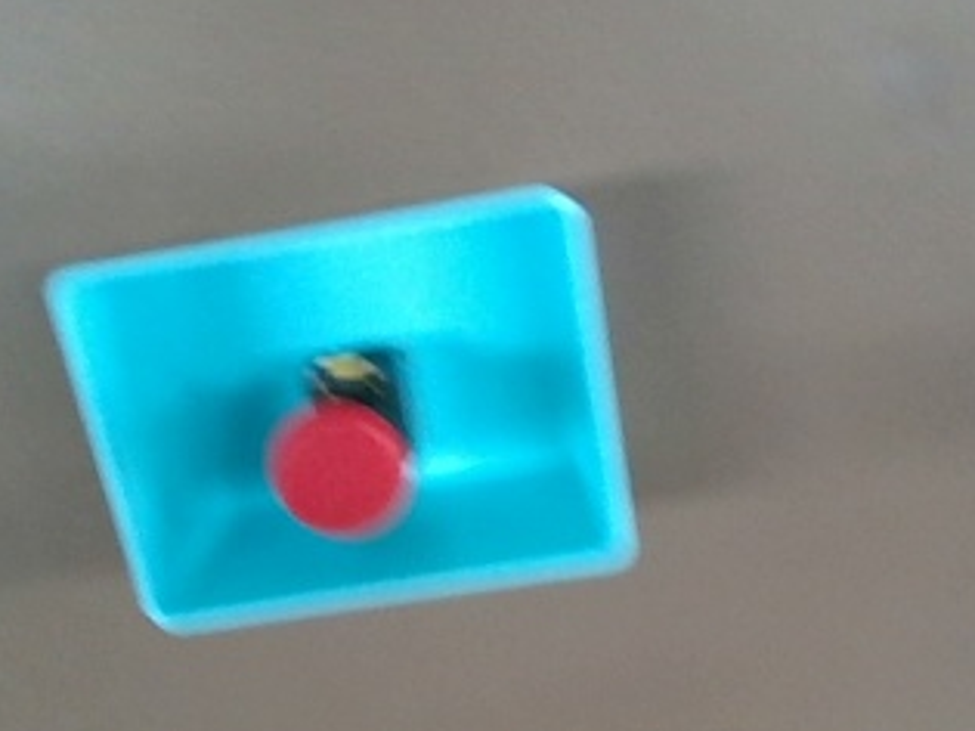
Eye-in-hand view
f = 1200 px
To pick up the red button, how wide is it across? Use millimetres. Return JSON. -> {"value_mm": 40}
